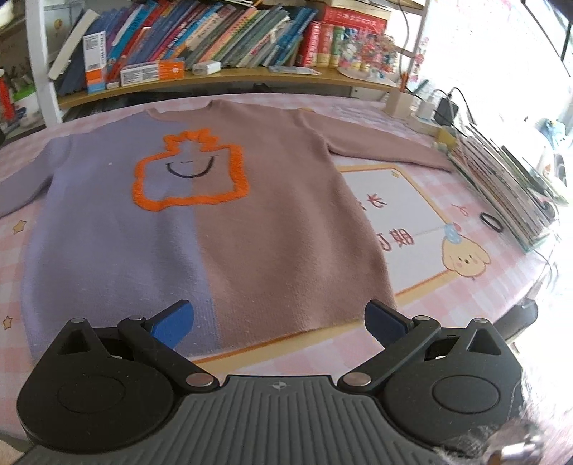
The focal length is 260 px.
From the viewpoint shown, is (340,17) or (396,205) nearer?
(396,205)

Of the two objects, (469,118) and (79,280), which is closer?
(79,280)

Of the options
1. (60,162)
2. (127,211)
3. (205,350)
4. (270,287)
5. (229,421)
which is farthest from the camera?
(60,162)

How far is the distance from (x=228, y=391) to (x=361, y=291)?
0.194 metres

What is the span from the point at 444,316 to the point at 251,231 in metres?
0.213

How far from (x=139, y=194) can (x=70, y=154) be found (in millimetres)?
188

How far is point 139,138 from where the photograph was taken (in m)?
0.352

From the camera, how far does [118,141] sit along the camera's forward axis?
343mm

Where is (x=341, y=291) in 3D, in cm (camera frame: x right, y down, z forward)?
(5.6, 4.5, 22.4)

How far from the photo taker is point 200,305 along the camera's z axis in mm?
196

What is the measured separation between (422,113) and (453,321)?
1.644ft

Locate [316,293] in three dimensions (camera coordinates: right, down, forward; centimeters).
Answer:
(3.3, 4.5, 21.8)

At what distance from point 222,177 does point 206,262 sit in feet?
0.399

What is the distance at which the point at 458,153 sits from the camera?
1.389 feet

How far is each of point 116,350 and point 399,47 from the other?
869mm

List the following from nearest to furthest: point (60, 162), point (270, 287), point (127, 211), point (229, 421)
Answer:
point (229, 421) < point (270, 287) < point (127, 211) < point (60, 162)

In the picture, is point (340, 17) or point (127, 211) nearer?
point (127, 211)

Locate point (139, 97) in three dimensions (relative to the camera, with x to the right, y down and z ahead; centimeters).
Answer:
(-37.3, -38.5, 58.3)

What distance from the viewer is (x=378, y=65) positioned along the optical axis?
0.591 meters

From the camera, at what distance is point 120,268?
0.673ft

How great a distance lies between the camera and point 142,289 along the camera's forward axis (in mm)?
196

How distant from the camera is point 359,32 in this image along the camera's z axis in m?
0.552

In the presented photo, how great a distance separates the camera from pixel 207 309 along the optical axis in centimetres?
19.5
